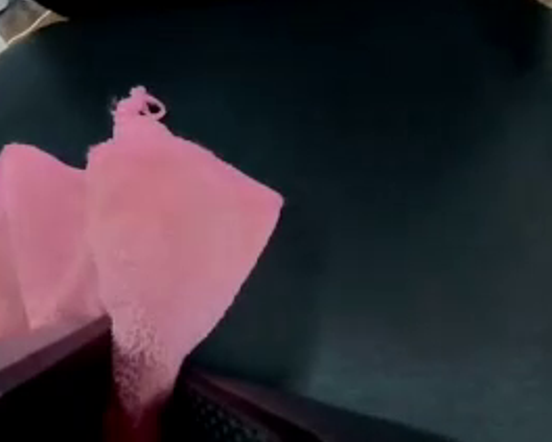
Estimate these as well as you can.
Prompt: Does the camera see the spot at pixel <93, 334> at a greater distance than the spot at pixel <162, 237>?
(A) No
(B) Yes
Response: A

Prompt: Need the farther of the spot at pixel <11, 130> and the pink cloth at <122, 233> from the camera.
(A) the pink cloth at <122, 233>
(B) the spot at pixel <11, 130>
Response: B

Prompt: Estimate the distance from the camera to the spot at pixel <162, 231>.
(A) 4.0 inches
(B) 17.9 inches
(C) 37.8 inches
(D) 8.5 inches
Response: A

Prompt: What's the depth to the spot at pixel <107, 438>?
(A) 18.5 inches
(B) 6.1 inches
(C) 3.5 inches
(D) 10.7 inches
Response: C

